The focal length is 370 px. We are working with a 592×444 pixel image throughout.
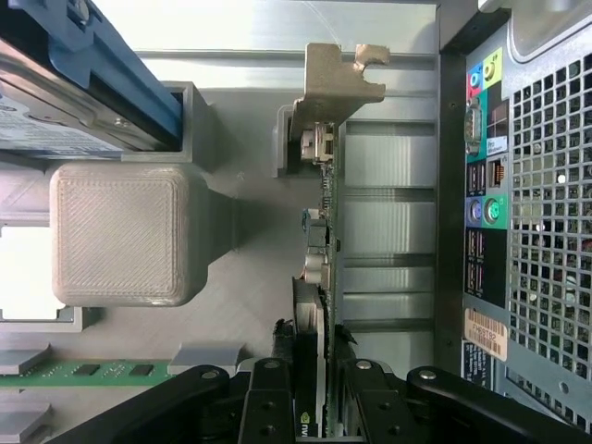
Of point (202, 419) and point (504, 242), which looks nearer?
point (202, 419)

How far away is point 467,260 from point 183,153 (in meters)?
0.16

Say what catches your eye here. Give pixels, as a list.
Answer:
- gpu [323,212]

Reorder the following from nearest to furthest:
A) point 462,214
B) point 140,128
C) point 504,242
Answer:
point 140,128 < point 504,242 < point 462,214

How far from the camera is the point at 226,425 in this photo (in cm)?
9.5

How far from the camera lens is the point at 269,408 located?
0.08 meters

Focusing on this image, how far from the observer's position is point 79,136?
0.15m

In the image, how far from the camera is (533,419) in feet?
0.26

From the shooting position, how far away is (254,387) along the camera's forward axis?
0.09m

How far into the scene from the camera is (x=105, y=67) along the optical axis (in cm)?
9.9

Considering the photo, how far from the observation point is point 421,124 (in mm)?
217

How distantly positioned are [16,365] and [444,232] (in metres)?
0.24

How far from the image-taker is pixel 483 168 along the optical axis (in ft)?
0.61

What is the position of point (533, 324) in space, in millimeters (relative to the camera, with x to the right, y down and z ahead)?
(99, 41, 150)

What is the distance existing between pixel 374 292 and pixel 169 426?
0.515 feet

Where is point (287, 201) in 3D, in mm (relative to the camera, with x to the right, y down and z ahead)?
(-5, -15, 213)

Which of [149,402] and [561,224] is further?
[561,224]

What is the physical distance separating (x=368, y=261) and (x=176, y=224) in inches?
6.50
